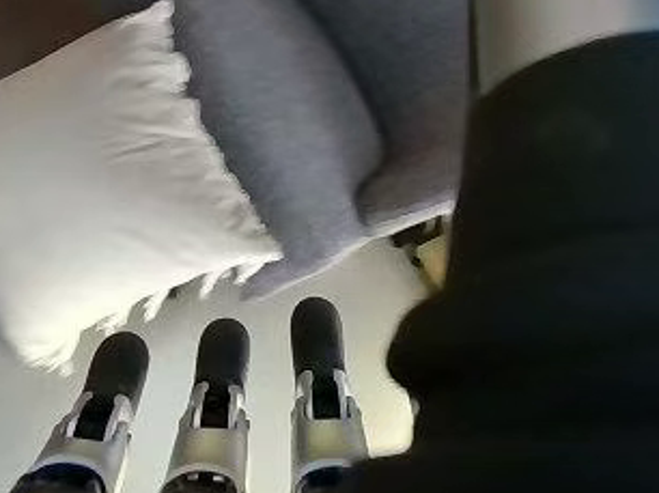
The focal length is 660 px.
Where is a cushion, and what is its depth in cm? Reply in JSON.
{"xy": [85, 184], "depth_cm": 81.6}
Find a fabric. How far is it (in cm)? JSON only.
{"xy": [285, 113], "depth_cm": 98.5}
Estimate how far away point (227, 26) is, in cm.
97.7
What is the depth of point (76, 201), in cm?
81.7
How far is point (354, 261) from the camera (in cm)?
198.1
